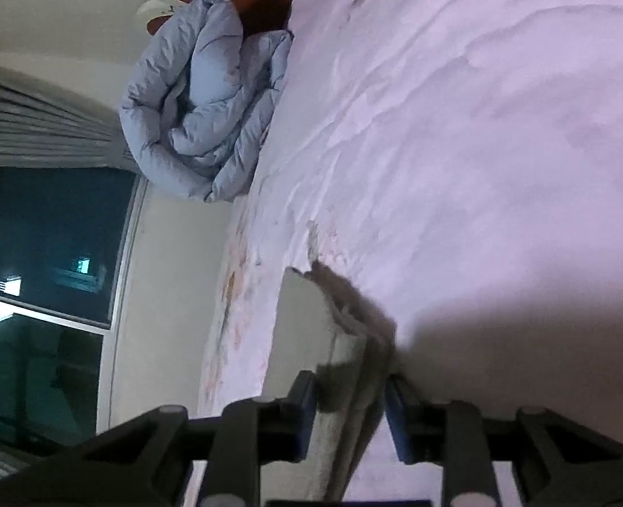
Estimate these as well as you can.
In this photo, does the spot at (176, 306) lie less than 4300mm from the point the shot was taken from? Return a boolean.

true

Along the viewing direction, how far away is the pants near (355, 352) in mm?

148mm

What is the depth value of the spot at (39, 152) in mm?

1592mm

